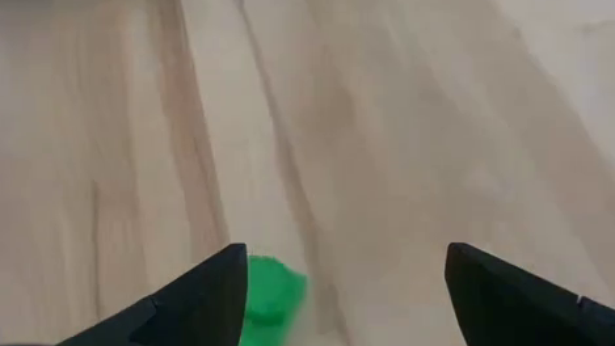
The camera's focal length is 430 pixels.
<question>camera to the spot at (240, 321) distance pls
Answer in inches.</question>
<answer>around 3.8 in</answer>
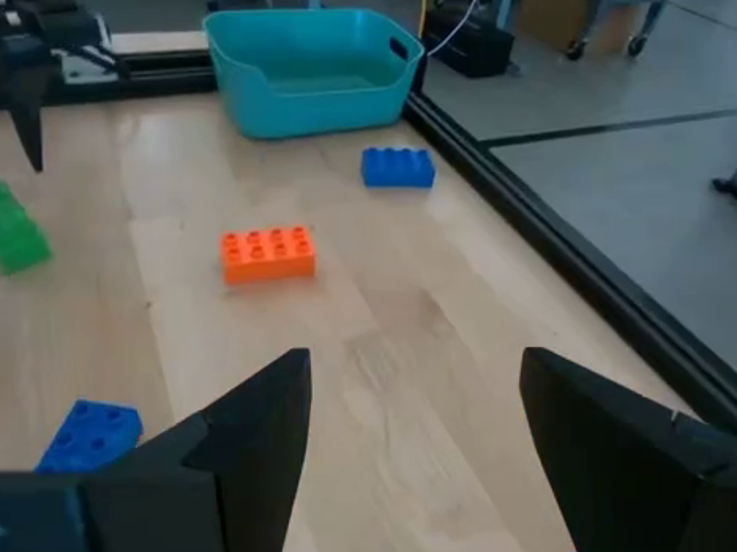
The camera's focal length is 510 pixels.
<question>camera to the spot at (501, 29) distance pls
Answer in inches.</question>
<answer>around 111.9 in</answer>
